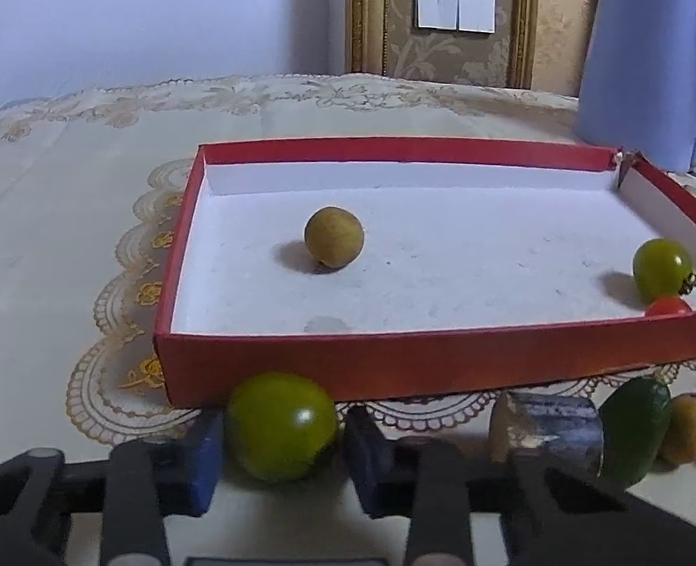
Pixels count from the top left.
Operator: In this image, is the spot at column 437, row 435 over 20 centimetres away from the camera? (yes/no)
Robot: no
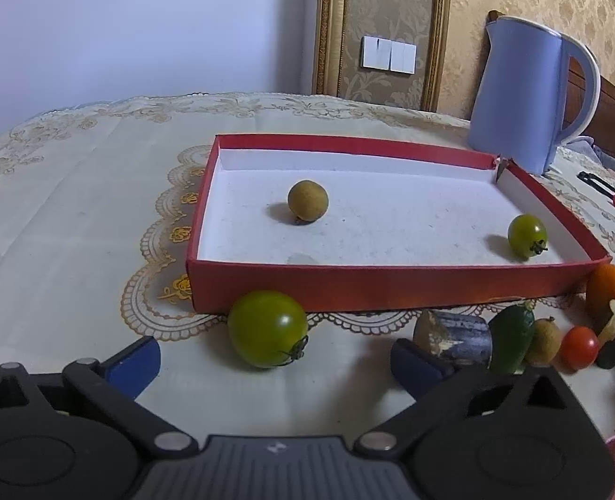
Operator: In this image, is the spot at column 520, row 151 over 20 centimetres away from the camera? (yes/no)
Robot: yes
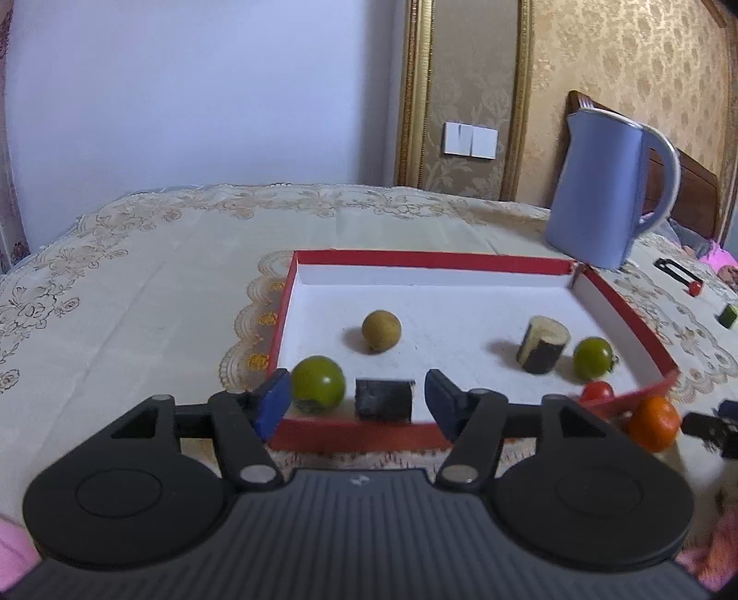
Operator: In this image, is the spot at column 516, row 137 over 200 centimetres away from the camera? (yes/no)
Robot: no
